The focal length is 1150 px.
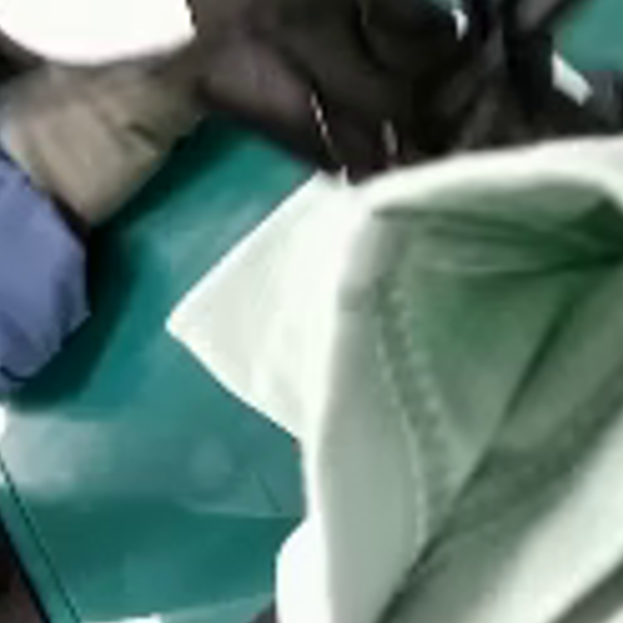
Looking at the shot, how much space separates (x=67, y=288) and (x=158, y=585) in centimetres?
17.0

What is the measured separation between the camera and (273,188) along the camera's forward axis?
23.36 inches

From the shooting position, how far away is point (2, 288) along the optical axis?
2.040 ft

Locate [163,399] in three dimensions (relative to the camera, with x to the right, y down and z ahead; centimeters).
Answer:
(-7.9, 4.7, 61.0)

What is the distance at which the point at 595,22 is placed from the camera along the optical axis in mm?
526

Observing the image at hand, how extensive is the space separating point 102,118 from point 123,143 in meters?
0.017

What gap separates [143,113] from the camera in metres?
0.606

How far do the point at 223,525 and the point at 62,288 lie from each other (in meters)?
0.164

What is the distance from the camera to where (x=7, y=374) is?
0.652 m

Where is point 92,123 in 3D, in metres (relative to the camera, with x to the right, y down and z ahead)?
(-0.113, -0.097, 0.608)

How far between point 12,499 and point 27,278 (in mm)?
142

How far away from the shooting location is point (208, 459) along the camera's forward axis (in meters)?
0.580

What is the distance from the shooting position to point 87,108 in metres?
0.603

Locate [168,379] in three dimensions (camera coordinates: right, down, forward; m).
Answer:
(-0.076, 0.036, 0.612)

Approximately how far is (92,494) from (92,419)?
43mm

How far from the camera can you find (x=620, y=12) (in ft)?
1.706

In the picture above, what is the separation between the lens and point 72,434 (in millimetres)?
652
